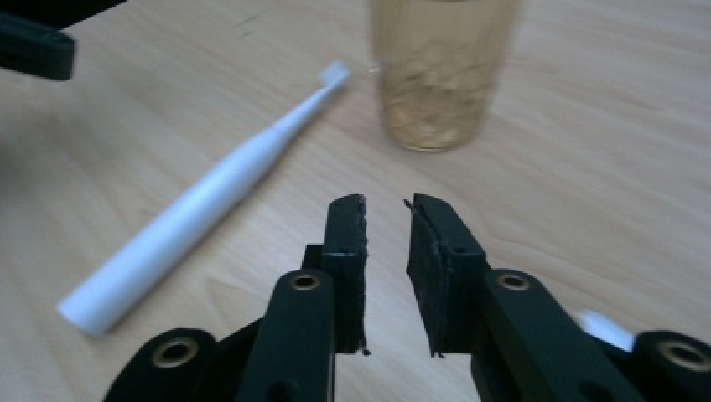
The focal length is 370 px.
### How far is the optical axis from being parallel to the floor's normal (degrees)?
36 degrees

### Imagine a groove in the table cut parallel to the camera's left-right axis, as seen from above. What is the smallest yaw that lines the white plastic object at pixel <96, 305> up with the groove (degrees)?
59 degrees

